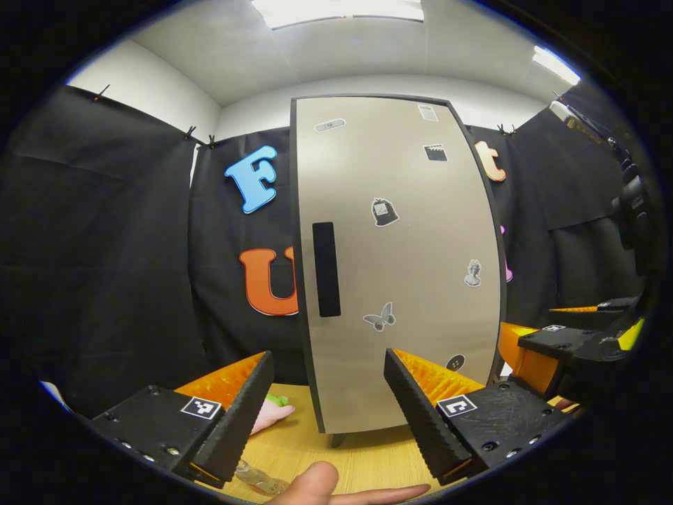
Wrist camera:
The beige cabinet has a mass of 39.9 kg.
Prompt: Say whether the tall beige cabinet at x=398, y=266 is located less than 0.64 m from the camera that shot this.
Response: Yes

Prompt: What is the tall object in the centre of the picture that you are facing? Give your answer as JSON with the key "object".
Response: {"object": "cabinet"}

Prompt: Which one is closer to the lens, the black vertical handle at x=326, y=268 or the point at x=272, y=415, in this image?
Response: The black vertical handle

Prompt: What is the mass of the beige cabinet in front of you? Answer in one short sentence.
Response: The beige cabinet has a mass of 39.9 kg.

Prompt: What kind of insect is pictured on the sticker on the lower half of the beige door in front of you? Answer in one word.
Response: Butterfly

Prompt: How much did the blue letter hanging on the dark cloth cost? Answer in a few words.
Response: I can't tell its price.

